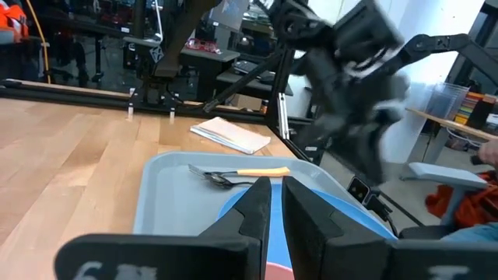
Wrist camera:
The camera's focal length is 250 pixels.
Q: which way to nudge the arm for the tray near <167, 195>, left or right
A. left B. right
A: A.
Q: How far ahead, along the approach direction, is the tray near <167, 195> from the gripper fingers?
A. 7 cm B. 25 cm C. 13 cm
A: B.
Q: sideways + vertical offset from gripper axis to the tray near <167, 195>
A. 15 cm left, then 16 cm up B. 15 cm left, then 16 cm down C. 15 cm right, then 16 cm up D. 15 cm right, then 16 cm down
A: B.
